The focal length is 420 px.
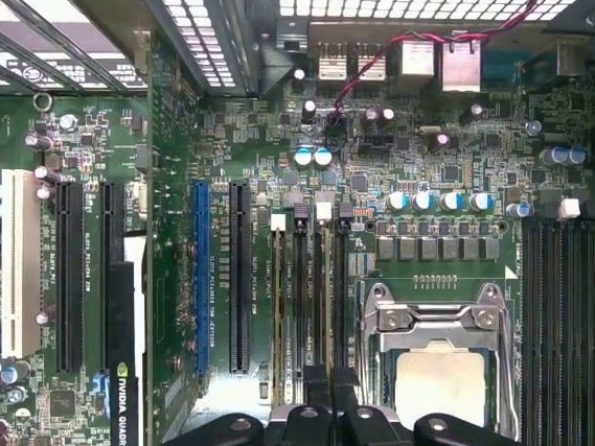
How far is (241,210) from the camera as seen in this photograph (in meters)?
0.20

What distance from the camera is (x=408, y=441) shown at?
0.300 feet

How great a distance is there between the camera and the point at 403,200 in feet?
0.64

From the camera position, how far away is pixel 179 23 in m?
0.13

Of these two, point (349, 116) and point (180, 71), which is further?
point (349, 116)

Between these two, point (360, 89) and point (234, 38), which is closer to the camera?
point (234, 38)

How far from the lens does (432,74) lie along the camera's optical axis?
0.18m

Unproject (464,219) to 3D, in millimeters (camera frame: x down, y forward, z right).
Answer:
(-2, 204, 83)

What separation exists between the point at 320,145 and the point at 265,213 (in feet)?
0.14

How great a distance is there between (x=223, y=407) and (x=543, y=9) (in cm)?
22.2

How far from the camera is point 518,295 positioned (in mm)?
205

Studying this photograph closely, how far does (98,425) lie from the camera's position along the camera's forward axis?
20.1 centimetres

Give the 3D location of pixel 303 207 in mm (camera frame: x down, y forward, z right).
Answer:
(-7, 186, 3)

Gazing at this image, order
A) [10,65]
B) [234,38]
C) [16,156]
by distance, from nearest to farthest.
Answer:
[234,38], [10,65], [16,156]

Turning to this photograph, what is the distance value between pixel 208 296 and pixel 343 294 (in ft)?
0.22

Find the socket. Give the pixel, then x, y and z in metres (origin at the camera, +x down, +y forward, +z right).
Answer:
(438, 375), at (0.073, 0.196, 0.068)

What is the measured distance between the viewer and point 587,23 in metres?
0.17

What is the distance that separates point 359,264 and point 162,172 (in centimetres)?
10.6
